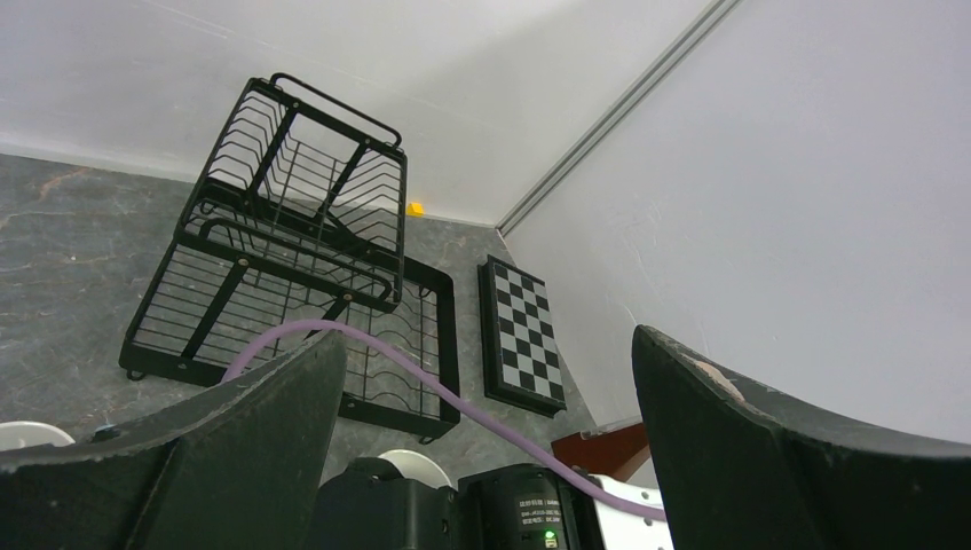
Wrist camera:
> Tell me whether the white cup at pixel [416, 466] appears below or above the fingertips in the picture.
below
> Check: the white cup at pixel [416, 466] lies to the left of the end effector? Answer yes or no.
yes
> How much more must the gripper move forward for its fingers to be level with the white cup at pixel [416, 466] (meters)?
approximately 0.082 meters
